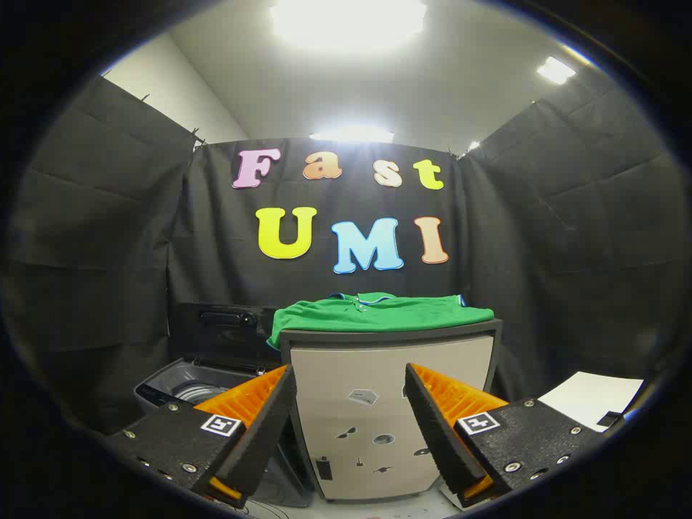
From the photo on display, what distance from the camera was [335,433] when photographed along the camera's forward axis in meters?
0.354

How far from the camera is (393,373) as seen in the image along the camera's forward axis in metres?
0.348

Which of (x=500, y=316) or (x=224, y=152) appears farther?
(x=224, y=152)

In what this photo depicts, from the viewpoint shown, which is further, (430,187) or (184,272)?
(430,187)

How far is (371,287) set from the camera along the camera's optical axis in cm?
114.8

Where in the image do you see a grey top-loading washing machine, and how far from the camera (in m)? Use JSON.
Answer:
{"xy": [194, 389], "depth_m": 0.521}

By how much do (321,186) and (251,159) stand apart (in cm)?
50.1

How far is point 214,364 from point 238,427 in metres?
0.705

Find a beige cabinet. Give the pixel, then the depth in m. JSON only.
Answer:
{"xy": [386, 404], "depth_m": 0.350}

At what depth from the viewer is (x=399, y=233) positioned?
1.201 m

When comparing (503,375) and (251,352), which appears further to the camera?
(503,375)

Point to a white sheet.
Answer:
(590, 398)

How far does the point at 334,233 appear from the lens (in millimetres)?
1224

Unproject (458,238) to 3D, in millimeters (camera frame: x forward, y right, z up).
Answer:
(1203, 619, 136)

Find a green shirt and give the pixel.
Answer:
(381, 316)

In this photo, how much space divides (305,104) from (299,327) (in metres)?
2.835

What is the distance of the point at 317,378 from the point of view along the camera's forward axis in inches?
13.78

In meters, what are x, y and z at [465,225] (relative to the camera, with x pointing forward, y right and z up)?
(1.207, 0.672, 0.229)

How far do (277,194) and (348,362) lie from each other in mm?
1157

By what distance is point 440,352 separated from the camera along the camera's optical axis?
1.109 ft

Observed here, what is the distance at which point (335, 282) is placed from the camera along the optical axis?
45.60 inches
